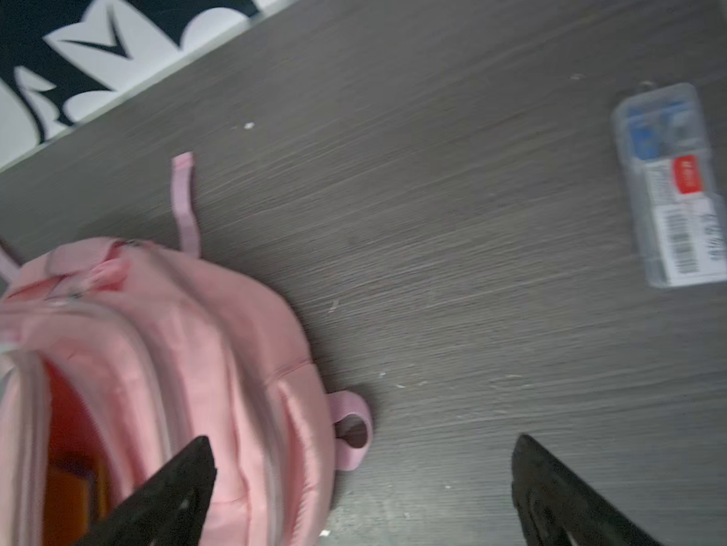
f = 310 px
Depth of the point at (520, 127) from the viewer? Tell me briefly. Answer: From the viewpoint of this photo, the point at (520, 127) is 25.0 cm away.
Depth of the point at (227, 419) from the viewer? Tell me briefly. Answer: From the viewpoint of this photo, the point at (227, 419) is 22.8 cm away.
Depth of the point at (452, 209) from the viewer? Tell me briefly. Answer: From the viewpoint of this photo, the point at (452, 209) is 26.1 cm away.
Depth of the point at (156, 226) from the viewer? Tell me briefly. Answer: From the viewpoint of this photo, the point at (156, 226) is 37.6 cm away.
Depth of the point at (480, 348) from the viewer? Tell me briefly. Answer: From the viewpoint of this photo, the point at (480, 348) is 24.4 cm away.
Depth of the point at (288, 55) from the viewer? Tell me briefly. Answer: From the viewpoint of this photo, the point at (288, 55) is 33.5 cm away.
